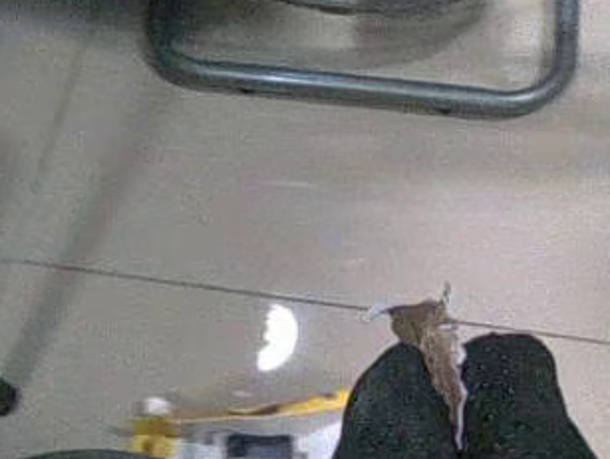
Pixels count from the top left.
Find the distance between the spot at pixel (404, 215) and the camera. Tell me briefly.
I'd say 30.2 inches.
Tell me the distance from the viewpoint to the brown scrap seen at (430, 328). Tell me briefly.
I'd estimate 3.7 inches.
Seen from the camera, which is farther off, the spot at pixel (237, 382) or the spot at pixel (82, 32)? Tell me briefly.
The spot at pixel (82, 32) is more distant.
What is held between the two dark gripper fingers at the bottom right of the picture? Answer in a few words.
a torn brown scrap
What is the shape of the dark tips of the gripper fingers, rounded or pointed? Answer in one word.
rounded
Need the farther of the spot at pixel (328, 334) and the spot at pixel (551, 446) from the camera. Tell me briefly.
The spot at pixel (328, 334) is further away.
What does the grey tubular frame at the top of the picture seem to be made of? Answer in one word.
metal
